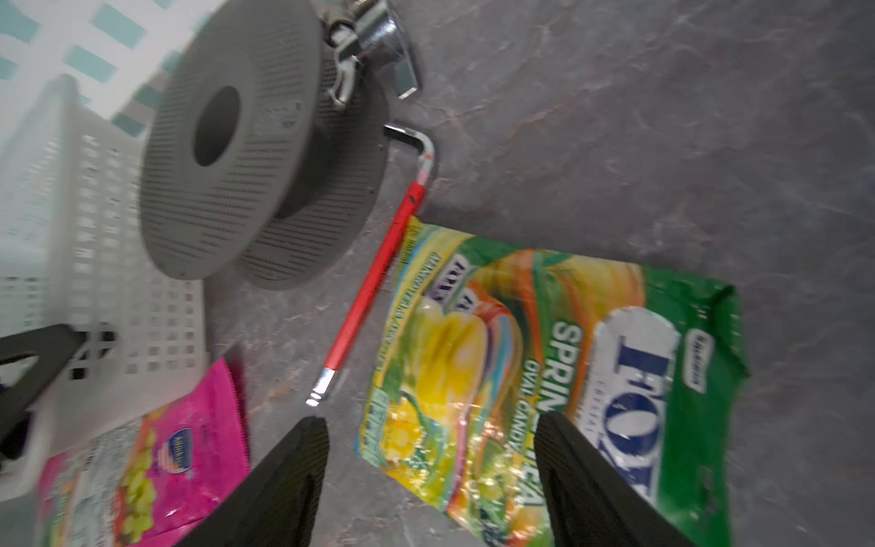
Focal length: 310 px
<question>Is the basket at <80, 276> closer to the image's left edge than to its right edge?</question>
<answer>Yes</answer>
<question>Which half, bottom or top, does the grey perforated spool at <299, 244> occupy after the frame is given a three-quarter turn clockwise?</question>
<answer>Bottom</answer>
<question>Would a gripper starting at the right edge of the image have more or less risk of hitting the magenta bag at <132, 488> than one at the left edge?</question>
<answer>Less</answer>
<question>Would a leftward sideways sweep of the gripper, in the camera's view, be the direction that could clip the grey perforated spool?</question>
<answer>Yes</answer>
